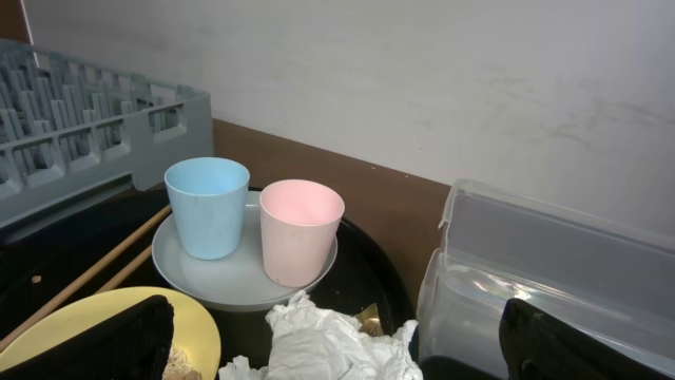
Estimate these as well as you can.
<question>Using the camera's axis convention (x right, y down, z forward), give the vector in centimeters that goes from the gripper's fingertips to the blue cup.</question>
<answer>(-13.1, -4.4, 25.9)</answer>
